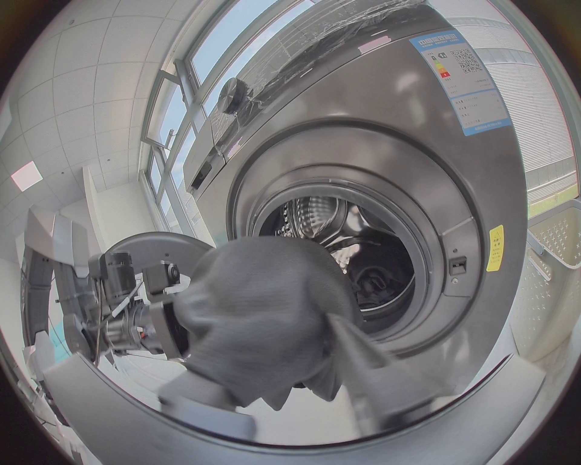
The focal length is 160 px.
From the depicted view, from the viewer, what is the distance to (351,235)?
1.589 ft

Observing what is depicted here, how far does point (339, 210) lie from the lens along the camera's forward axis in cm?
47.1

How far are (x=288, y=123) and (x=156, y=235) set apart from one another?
327 mm

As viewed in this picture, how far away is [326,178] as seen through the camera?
7.11 inches

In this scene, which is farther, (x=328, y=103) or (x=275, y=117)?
(x=275, y=117)

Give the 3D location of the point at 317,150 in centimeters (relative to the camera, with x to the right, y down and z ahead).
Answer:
(3.1, -9.8, 17.4)

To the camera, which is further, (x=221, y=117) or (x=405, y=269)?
(x=405, y=269)

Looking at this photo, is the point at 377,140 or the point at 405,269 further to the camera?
the point at 405,269

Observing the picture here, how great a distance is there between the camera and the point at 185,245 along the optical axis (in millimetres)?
291

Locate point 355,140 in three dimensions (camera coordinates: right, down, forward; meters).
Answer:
(0.067, -0.096, 0.145)

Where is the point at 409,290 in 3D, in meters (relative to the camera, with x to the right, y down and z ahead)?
(0.208, 0.102, 0.227)

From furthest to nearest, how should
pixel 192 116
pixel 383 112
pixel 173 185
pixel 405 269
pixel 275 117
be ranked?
pixel 173 185 → pixel 192 116 → pixel 405 269 → pixel 275 117 → pixel 383 112

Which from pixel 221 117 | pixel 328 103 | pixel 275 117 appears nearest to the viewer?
pixel 328 103

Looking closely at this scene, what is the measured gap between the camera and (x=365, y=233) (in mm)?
455

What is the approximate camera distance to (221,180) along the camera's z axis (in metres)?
0.28

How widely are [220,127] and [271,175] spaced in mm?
130

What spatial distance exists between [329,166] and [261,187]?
0.386ft

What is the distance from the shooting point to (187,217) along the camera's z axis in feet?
7.02

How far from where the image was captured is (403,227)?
0.15 meters

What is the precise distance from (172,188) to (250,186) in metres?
2.63

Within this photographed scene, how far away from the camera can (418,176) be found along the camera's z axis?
4.90 inches

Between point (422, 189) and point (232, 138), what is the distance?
10.52 inches

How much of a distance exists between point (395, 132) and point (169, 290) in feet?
0.98
